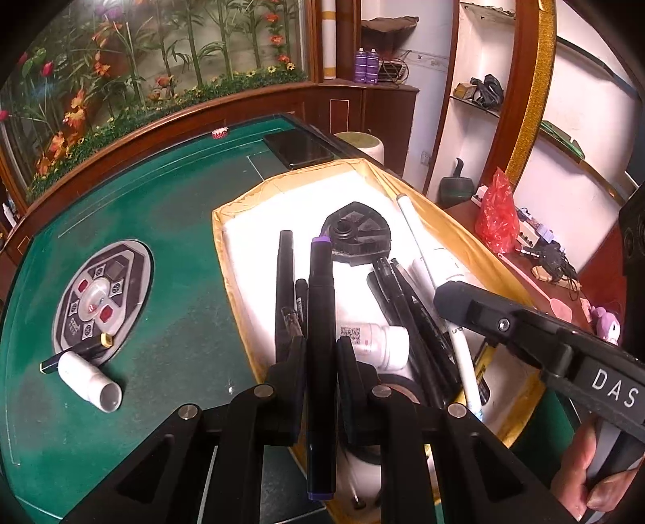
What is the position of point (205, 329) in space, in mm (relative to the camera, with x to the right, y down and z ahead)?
(-96, 43, 191)

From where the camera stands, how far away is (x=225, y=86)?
2.888ft

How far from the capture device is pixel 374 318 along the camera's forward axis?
18.9cm

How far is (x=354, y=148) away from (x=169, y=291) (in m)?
0.349

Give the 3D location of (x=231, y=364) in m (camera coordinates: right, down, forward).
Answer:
(-0.067, 0.066, 0.173)

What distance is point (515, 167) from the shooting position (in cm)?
74.3

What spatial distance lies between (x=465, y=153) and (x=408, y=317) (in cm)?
130.1

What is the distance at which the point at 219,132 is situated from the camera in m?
0.456

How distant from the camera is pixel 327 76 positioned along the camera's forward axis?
3.614ft

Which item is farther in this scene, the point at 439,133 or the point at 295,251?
the point at 439,133

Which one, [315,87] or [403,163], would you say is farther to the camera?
[403,163]

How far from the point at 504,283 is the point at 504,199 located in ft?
2.642

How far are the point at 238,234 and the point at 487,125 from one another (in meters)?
1.234

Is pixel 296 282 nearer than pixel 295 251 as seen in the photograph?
Yes

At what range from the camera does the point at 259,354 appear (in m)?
0.170

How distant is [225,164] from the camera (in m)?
0.370

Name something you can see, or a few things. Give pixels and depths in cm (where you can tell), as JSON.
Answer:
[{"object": "marker", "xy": [321, 306], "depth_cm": 12.6}, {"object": "tray", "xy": [403, 181]}]

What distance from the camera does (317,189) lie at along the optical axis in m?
0.261
